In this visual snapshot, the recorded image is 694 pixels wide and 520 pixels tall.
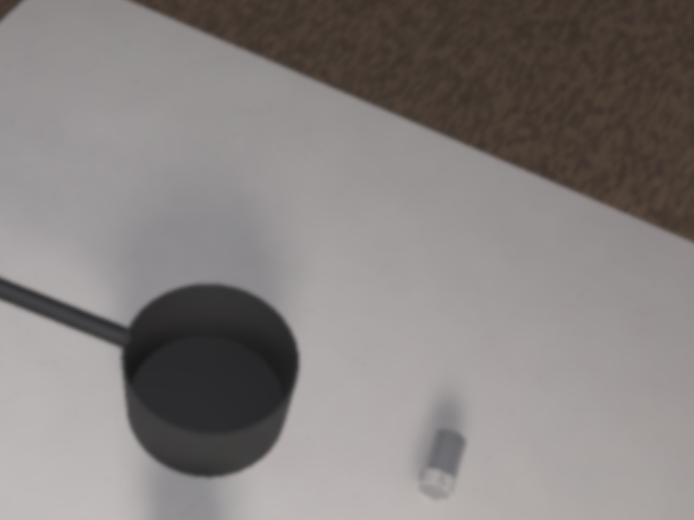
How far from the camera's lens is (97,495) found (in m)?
0.940

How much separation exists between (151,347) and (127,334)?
0.086 m

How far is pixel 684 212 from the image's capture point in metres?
2.520

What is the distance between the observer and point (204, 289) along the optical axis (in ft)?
3.273

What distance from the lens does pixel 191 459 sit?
3.072 feet

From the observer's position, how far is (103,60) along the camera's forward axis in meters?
1.295

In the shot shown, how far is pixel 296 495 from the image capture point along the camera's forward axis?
97.7 cm

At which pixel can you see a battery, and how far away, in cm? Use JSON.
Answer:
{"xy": [442, 465], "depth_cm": 98.6}

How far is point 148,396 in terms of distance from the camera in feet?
3.311

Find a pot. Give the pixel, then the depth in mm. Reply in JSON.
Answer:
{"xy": [189, 369], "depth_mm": 1036}

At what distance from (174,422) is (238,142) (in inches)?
15.57

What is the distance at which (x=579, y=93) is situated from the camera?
2.717 meters

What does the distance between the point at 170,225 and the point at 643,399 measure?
0.529m

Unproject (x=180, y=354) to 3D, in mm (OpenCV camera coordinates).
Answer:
(-172, 99, 1045)

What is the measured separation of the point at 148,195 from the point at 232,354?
238mm

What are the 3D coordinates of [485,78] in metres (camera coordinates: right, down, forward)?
(0.334, -0.457, 2.709)
